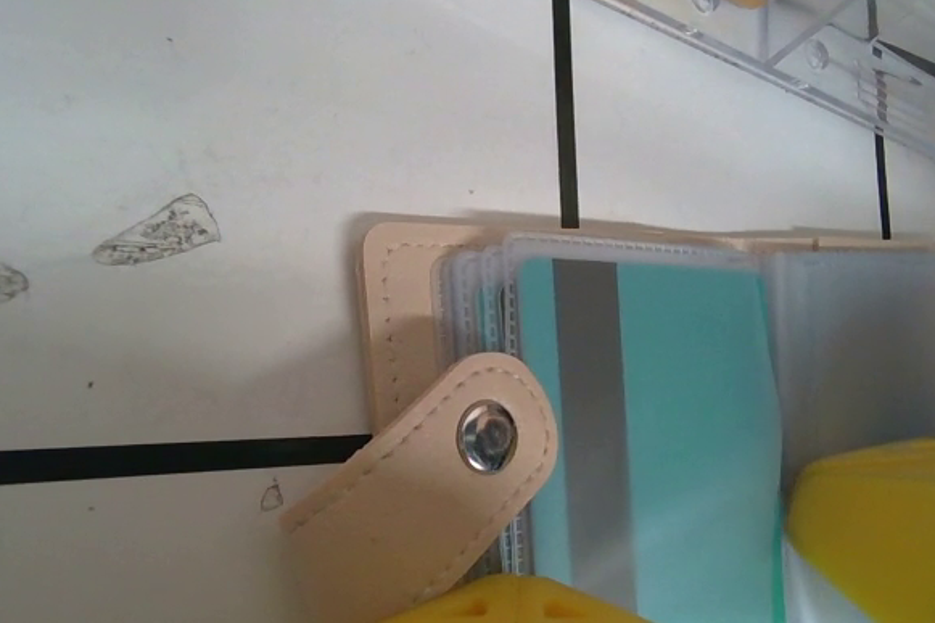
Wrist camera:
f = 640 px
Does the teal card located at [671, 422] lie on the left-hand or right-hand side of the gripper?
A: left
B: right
B: right
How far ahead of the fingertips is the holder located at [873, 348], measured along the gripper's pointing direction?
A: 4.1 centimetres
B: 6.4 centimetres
B: 6.4 centimetres
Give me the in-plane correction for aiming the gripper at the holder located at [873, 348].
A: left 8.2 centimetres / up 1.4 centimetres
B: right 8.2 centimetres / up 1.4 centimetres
B: right 8.2 centimetres / up 1.4 centimetres
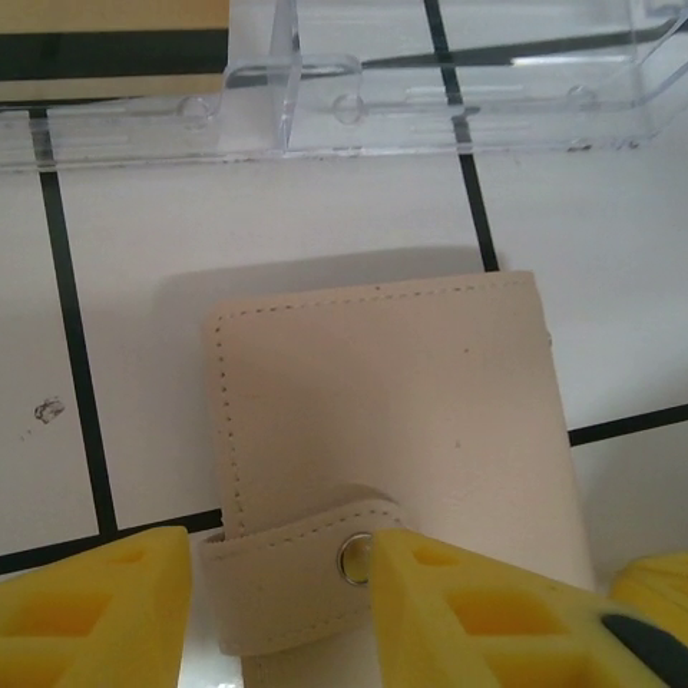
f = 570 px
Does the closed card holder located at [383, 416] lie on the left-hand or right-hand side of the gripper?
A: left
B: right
B: right
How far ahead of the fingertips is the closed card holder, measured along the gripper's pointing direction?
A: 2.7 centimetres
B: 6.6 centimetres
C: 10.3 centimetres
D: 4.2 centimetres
A: 2.7 centimetres
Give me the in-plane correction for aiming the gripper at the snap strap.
left 0.1 centimetres / down 1.1 centimetres
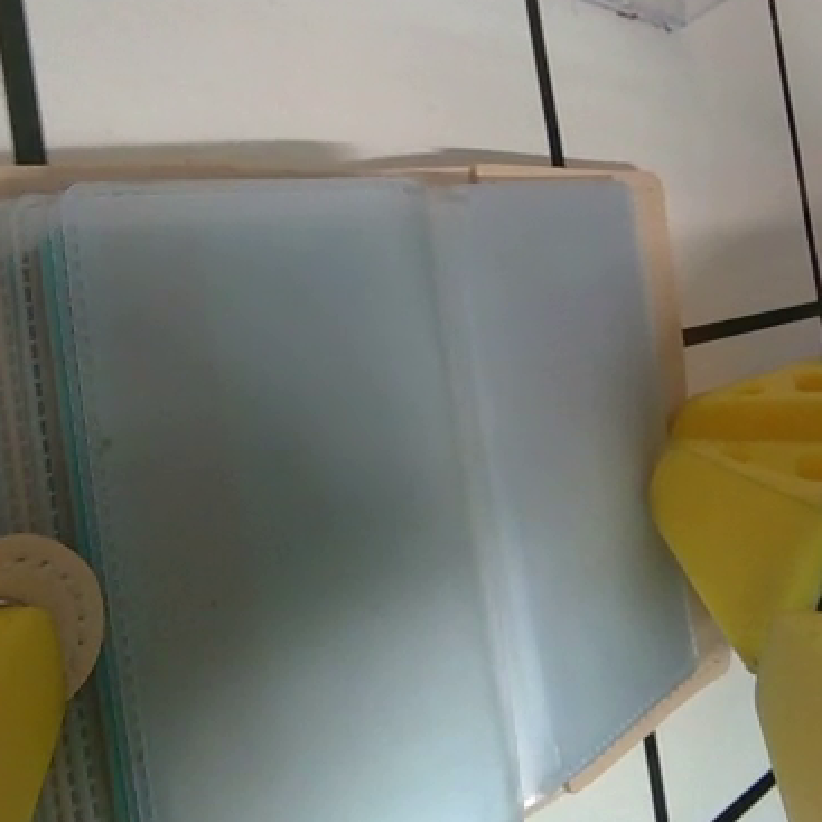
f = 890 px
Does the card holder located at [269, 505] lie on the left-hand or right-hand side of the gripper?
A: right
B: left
B: left
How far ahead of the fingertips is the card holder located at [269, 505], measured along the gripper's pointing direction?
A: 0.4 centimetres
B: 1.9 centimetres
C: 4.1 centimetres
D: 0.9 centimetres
B: 1.9 centimetres
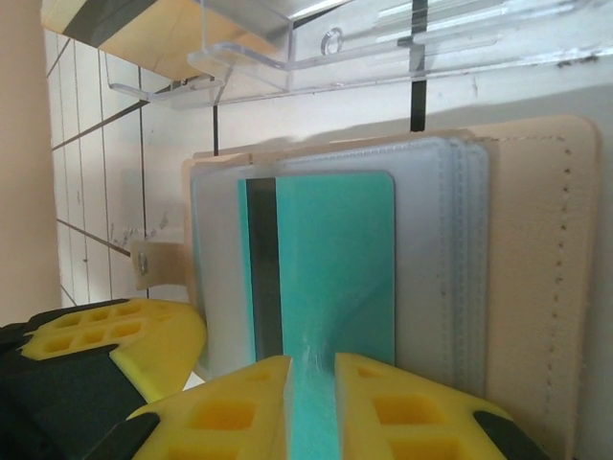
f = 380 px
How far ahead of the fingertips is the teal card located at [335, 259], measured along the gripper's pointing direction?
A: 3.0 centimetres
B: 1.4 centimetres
B: 1.4 centimetres
